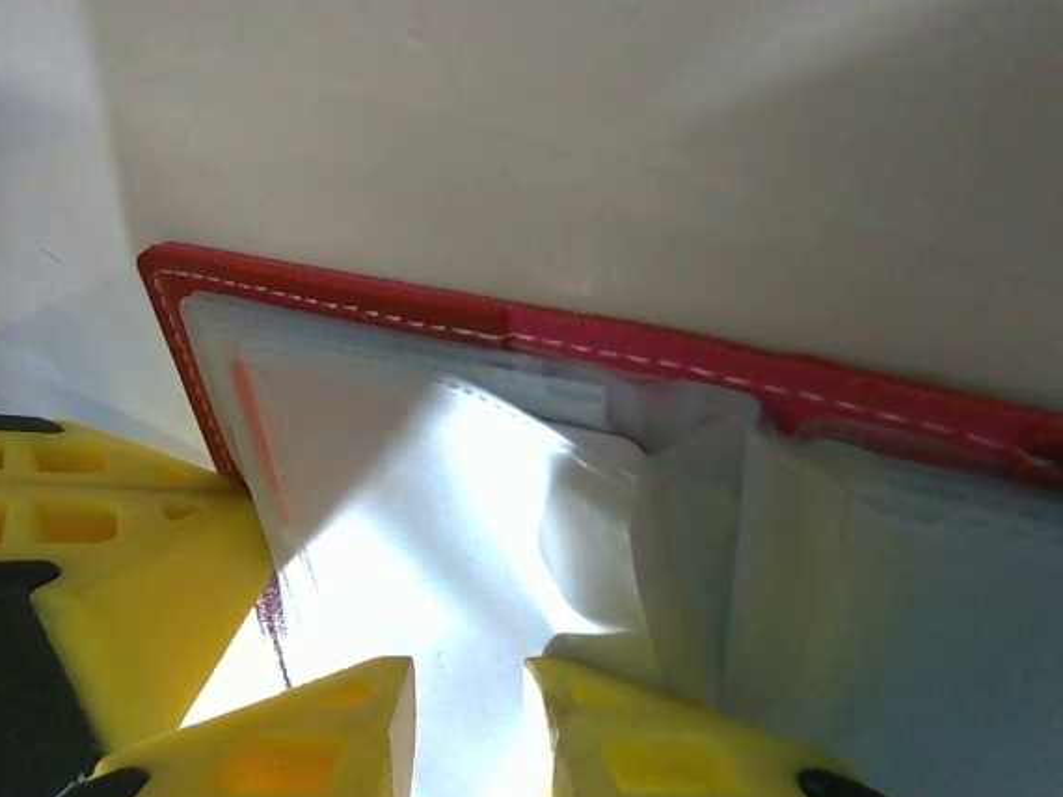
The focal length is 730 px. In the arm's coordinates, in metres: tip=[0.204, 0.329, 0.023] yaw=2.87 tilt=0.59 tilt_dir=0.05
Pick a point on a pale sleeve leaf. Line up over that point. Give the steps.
Pale sleeve leaf: at (468, 524)
Where the gripper would land: (497, 659)
Offset right in the picture ~ -0.005 m
Offset up in the picture ~ 0.024 m
Picture right, in the arm's axes = (cos(yaw), sin(yaw)) = (cos(2.87), sin(2.87)) = (-0.963, 0.268)
Picture up, in the arm's axes = (-sin(yaw), cos(yaw)) = (-0.268, -0.963)
Move = offset right * picture right + offset up * picture up = -0.005 * (-0.963, 0.268) + 0.024 * (-0.268, -0.963) = (-0.002, -0.024) m
New position = tip + move = (0.204, 0.329) + (-0.002, -0.024) = (0.202, 0.305) m
Length of the move = sqrt((-0.002)**2 + (-0.024)**2) = 0.024 m
Already lined up (within 0.02 m)? 0.024 >= 0.02, so no
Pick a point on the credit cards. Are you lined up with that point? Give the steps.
Credit cards: at (254, 432)
Where the gripper would land: (497, 659)
Offset right in the picture ~ -0.039 m
Offset up in the picture ~ 0.022 m
Picture right, in the arm's axes = (cos(yaw), sin(yaw)) = (cos(2.87), sin(2.87)) = (-0.963, 0.268)
Picture up, in the arm's axes = (-sin(yaw), cos(yaw)) = (-0.268, -0.963)
Move = offset right * picture right + offset up * picture up = -0.039 * (-0.963, 0.268) + 0.022 * (-0.268, -0.963) = (0.032, -0.032) m
New position = tip + move = (0.204, 0.329) + (0.032, -0.032) = (0.236, 0.297) m
Length of the move = sqrt(0.032**2 + (-0.032)**2) = 0.045 m
Lined up (within 0.02 m)? 0.045 >= 0.02, so no
